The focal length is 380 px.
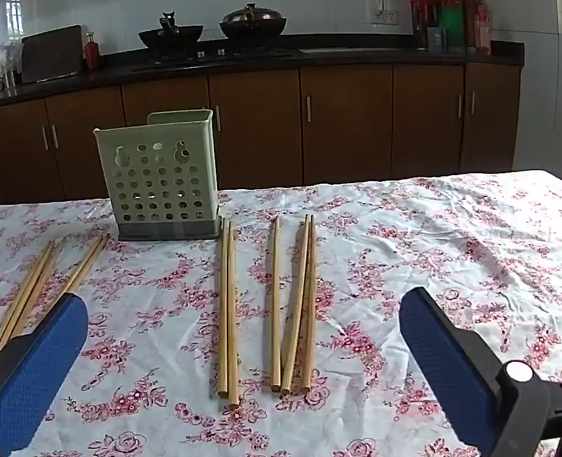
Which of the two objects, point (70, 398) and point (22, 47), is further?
point (22, 47)

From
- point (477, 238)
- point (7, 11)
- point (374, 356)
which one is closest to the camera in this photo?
point (374, 356)

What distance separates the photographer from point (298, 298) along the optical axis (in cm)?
33.5

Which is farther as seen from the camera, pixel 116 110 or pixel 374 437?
pixel 116 110

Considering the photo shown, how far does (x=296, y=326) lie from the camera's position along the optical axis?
30.5cm

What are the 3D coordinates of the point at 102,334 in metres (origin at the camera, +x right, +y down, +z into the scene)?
(-0.152, 0.097, 0.294)

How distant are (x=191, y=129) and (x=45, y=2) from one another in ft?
7.084

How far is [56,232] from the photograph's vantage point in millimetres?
458

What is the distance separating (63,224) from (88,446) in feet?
1.215

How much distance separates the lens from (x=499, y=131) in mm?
1655

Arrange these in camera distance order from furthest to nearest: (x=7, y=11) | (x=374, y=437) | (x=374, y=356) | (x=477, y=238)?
(x=7, y=11) → (x=477, y=238) → (x=374, y=356) → (x=374, y=437)

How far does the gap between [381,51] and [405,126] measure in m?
0.413

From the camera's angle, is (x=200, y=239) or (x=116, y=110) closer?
(x=200, y=239)

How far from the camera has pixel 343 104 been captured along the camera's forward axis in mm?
1536

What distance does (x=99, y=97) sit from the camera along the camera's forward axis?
1.402 meters

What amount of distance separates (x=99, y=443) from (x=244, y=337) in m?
0.145

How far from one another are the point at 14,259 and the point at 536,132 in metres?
2.046

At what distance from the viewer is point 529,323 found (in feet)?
0.906

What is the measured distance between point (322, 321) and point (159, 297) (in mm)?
154

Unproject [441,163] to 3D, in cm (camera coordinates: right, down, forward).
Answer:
(79.3, -29.6, 171.0)

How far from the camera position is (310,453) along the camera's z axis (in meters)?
0.206

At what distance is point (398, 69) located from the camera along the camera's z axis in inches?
58.28

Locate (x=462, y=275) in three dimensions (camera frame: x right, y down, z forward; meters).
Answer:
(0.187, 0.052, 0.354)
